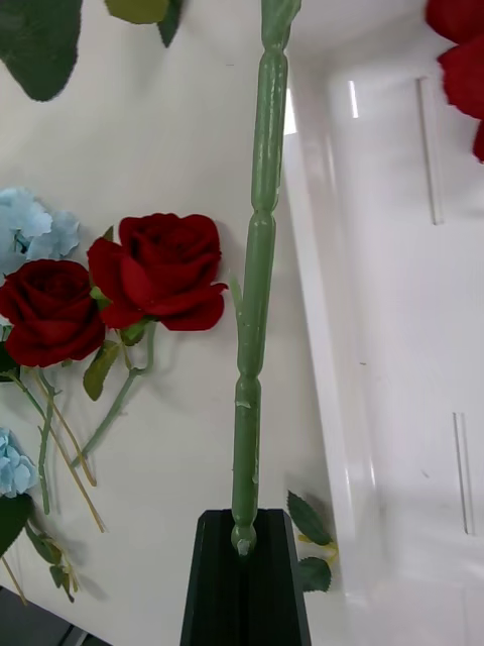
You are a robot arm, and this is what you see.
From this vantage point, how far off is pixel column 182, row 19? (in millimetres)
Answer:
269 millimetres
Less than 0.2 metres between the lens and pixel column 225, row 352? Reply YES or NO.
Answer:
NO
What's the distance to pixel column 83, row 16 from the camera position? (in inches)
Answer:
12.4 inches
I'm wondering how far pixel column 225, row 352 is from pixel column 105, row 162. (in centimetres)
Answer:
18.9 centimetres
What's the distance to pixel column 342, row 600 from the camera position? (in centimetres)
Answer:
28.6 centimetres
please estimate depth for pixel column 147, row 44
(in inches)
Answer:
11.3 inches
